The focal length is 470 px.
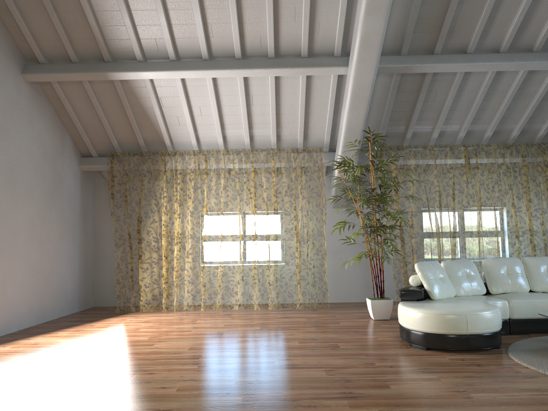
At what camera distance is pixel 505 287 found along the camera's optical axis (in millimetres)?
5444

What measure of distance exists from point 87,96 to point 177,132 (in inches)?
55.1

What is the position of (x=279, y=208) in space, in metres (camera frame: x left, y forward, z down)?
(-0.17, 14.67, 0.09)

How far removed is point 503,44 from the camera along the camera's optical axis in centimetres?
604

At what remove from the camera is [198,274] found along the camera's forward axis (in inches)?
613

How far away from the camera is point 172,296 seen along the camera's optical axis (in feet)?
52.1

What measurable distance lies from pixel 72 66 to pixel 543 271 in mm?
6347

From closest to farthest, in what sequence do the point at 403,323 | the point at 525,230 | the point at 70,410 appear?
the point at 70,410, the point at 403,323, the point at 525,230

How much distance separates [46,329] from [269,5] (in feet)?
15.7

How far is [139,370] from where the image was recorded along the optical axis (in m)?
3.86

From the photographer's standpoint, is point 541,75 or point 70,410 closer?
point 70,410

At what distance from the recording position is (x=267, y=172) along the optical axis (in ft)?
47.3

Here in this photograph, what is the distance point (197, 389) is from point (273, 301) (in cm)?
1087

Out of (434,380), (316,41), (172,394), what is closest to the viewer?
(172,394)

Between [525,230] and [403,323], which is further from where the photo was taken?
[525,230]

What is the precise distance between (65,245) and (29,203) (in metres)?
1.22

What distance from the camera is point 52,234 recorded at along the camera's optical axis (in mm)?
6865

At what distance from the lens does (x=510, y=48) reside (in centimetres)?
615

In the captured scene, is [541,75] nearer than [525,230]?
Yes

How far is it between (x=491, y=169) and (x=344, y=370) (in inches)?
415

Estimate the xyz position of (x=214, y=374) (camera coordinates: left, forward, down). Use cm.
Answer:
(46, 368, 131)

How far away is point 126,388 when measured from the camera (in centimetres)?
335

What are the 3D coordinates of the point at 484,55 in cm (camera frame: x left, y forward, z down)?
(-271, 610, -192)
